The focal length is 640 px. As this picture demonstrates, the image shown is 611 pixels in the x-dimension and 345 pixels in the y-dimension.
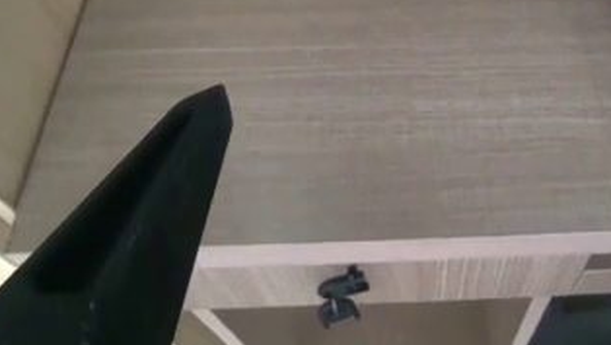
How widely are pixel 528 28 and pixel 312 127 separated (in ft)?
0.466

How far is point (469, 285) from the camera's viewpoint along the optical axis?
0.399 metres

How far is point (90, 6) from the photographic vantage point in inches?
16.10

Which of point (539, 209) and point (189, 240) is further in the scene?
point (539, 209)

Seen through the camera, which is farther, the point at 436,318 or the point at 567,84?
the point at 436,318

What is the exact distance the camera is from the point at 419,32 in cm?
36.6

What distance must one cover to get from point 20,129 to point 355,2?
0.195 m

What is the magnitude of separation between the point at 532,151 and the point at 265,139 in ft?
0.459

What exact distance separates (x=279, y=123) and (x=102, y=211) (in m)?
0.251

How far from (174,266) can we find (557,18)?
322mm

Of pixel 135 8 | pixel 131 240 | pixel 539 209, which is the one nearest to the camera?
pixel 131 240

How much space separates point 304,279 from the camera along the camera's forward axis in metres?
0.371

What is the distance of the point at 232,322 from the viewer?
564 mm

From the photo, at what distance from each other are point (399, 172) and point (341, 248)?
0.048 m

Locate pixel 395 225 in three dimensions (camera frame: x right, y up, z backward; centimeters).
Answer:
(4.4, -2.5, -30.8)

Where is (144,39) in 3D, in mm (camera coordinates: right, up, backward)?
(-92, 78, -389)

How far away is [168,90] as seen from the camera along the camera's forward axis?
368 millimetres

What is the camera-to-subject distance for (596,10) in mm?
358

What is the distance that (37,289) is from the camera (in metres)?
0.088

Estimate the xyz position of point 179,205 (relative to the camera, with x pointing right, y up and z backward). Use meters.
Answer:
(-0.020, -0.005, -0.109)

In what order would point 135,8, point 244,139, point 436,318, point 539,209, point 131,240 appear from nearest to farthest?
point 131,240
point 539,209
point 244,139
point 135,8
point 436,318

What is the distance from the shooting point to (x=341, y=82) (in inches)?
13.97

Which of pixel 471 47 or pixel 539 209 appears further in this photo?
pixel 471 47
